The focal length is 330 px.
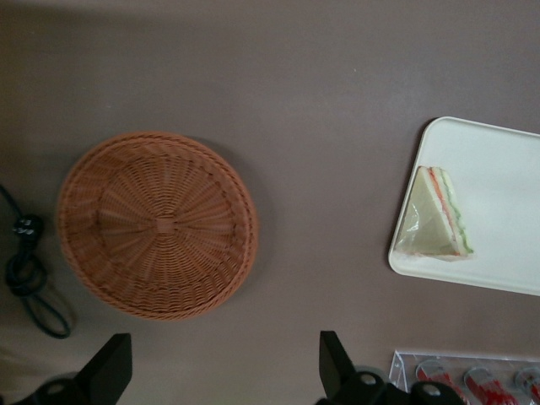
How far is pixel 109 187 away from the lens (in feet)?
1.663

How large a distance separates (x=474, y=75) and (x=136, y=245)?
0.593 metres

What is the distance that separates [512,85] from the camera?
0.503 metres

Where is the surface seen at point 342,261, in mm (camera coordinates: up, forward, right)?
(-94, 559, 121)

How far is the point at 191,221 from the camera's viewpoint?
527 mm

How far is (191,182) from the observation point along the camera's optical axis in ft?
1.680

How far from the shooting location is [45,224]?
52.7 centimetres

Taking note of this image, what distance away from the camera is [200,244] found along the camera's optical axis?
534mm

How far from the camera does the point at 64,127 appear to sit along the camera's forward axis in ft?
1.627

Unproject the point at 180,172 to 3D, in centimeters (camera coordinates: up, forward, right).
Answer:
(5.3, 50.8, -14.3)

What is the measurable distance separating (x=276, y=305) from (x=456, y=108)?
1.424ft

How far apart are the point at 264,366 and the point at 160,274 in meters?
0.256

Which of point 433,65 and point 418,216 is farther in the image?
point 418,216

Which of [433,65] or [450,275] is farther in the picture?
[450,275]

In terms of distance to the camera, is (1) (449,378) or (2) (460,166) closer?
(2) (460,166)

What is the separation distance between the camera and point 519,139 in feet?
1.706

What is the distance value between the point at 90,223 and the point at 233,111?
0.924 feet
